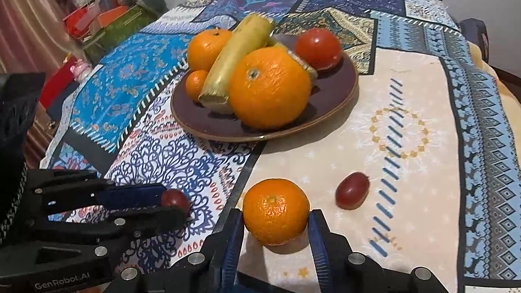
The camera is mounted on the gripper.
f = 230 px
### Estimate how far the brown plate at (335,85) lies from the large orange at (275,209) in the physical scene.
142 millimetres.

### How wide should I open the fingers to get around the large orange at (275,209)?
34 millimetres.

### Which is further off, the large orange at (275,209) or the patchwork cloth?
The patchwork cloth.

